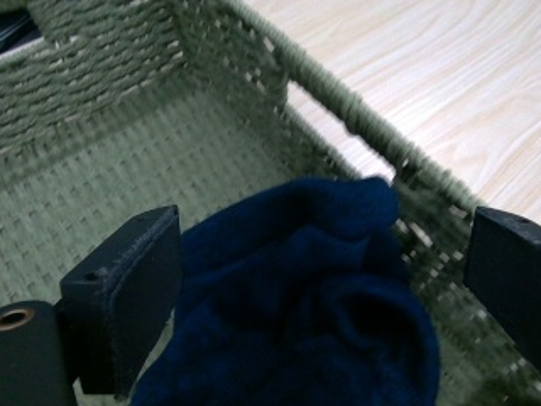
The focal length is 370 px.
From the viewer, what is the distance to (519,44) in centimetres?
33.9

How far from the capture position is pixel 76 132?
30.5 centimetres

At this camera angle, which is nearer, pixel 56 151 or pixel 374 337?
pixel 374 337

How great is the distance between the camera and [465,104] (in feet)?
1.002

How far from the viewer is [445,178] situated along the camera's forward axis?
0.136 meters

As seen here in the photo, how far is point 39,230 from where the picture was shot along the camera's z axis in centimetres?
26.4

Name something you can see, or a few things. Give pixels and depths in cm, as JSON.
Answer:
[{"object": "dark navy cloth", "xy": [306, 296], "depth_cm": 15.1}]

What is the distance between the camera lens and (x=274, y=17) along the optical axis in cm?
37.5

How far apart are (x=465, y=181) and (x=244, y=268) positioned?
19.5 centimetres

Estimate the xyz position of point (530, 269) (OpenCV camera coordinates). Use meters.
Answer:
(0.053, 0.014, 0.072)

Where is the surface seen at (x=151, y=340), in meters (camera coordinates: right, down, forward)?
(-0.025, 0.030, 0.080)

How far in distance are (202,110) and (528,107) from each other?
27.9 cm

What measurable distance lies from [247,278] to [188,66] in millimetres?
235

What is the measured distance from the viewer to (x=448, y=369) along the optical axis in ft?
0.674

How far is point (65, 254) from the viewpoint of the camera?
254 millimetres

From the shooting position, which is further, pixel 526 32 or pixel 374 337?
pixel 526 32

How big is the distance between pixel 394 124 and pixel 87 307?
282 millimetres

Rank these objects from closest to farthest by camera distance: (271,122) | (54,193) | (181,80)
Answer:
(271,122) < (54,193) < (181,80)
